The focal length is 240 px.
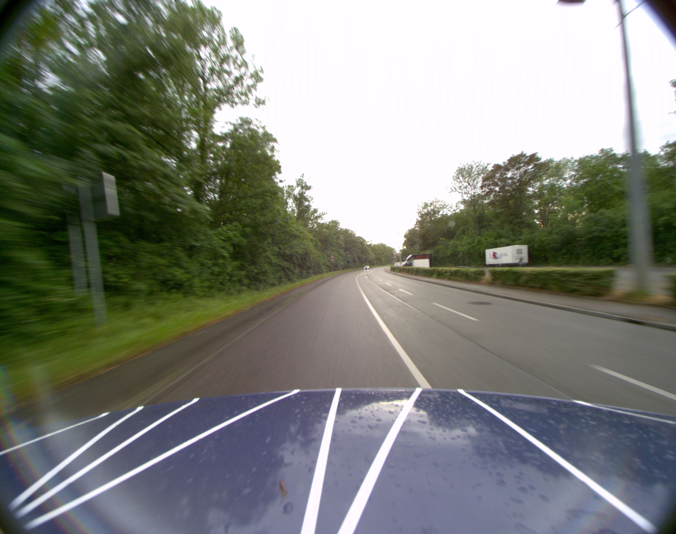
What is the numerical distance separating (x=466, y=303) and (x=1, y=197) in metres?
13.0

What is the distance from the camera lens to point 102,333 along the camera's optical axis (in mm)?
5756

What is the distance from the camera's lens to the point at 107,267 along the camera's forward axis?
8.21 metres

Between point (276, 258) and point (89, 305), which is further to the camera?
point (276, 258)

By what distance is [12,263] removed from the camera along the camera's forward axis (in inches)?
175

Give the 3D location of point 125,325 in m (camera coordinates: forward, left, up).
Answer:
(6.54, 5.89, -1.52)

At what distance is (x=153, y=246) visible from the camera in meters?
10.4

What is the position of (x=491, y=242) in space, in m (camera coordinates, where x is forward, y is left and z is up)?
(38.61, -24.80, 4.43)

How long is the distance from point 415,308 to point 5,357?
1007cm

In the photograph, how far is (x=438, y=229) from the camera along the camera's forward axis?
201 ft

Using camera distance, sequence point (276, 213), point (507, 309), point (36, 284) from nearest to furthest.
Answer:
point (36, 284), point (507, 309), point (276, 213)

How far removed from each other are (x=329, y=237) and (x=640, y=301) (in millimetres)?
53719

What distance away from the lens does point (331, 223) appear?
66.4 metres

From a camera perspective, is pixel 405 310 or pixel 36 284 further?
pixel 405 310

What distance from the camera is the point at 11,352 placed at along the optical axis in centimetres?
436

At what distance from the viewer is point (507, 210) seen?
44.8 meters

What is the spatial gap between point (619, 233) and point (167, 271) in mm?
34863

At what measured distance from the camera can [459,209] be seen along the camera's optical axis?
55.6 meters

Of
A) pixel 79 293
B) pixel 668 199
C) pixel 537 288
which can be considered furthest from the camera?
pixel 668 199

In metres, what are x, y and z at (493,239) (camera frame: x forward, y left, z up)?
(39.68, -25.84, 5.01)

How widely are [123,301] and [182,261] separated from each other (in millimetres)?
2768

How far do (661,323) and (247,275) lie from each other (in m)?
16.4

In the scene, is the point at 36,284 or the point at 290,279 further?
the point at 290,279
